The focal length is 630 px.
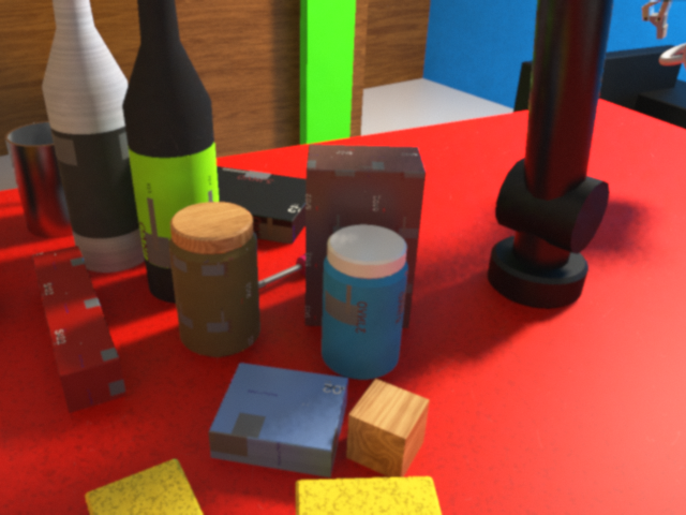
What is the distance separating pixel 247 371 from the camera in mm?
482

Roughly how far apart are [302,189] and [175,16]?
0.299 metres

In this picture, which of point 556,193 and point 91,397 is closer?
point 91,397

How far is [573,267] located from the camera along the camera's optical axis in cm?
61.9

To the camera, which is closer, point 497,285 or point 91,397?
point 91,397

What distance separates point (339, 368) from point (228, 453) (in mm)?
118

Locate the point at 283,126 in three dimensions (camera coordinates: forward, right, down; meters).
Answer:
(2.040, -0.195, -0.428)

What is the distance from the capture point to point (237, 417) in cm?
44.1

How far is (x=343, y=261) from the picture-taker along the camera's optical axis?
1.524 ft

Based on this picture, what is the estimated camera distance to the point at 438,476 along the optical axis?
17.26 inches

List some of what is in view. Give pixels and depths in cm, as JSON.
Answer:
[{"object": "box", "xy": [280, 420], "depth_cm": 44.1}, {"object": "jar", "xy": [215, 278], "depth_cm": 48.9}]

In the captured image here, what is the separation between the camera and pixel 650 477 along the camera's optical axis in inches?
17.57

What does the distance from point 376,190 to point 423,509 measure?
24.5 cm

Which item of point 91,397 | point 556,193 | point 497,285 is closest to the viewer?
point 91,397

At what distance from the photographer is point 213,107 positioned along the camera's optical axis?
1.902m

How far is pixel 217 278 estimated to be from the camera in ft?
1.606

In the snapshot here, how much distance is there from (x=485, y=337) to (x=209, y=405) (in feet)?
0.830

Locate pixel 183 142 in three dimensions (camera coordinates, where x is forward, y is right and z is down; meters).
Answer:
(0.524, -0.134, -0.097)
